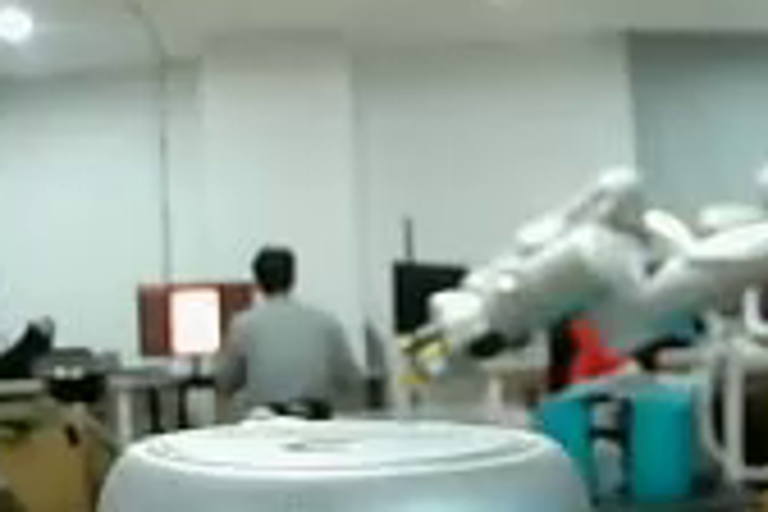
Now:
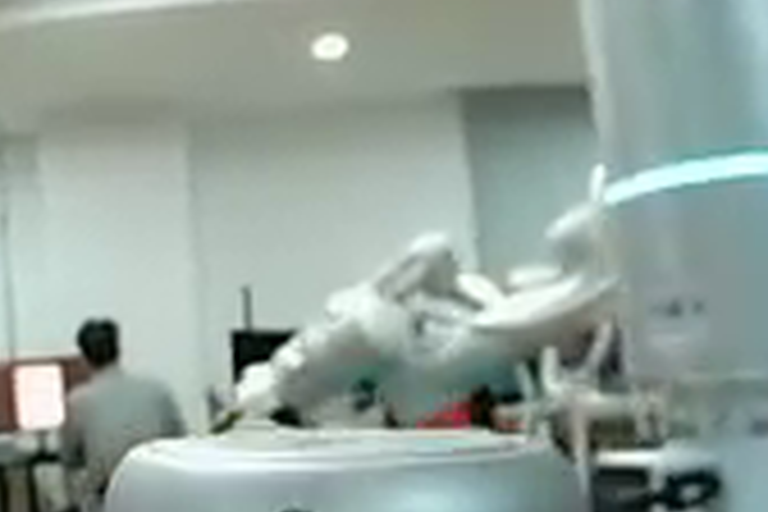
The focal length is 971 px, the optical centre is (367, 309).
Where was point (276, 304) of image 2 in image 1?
[439, 237]
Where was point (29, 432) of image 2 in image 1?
[183, 356]
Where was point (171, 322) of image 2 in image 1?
[333, 251]
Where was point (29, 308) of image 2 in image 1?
[187, 233]
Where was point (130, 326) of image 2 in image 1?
[301, 255]
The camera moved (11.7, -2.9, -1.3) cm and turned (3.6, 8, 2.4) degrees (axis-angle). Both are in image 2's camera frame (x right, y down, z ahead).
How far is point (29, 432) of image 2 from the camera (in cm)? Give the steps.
In image 1: (183, 356)
Lens distortion: too large to triangulate
Depth by eye ≈ 442.8 cm
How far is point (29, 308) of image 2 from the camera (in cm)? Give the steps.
In image 1: (187, 233)
Lens distortion: too large to triangulate
Depth by eye ≈ 475.9 cm
